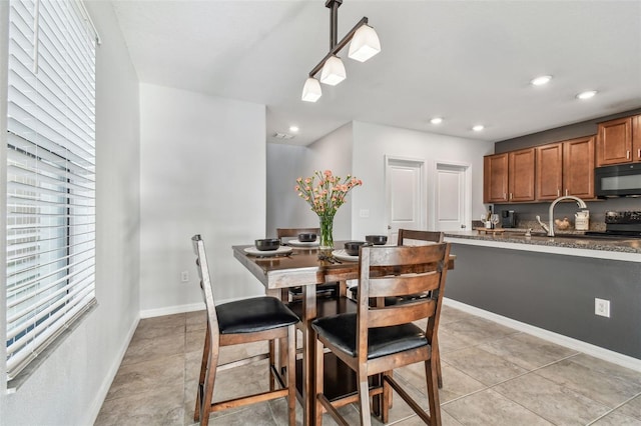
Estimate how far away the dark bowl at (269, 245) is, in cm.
169.3
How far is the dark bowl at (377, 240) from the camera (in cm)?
186.9
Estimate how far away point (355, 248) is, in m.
1.562
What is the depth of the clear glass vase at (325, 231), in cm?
180.7
